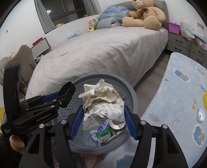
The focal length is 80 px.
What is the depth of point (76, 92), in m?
0.311
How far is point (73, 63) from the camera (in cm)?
31.3
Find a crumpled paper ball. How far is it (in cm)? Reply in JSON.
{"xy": [103, 103], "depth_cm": 10.8}
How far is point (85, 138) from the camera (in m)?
0.337
